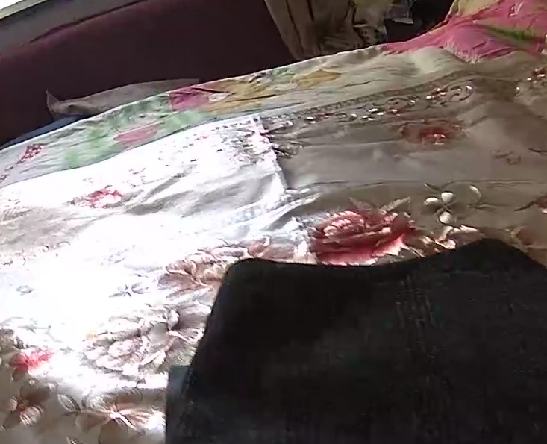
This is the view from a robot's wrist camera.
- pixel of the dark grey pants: 421,395
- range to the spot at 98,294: 0.452 m
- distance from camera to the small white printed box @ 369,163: No small white printed box in this image
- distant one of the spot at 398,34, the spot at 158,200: The spot at 398,34
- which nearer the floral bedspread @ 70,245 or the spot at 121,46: The floral bedspread @ 70,245
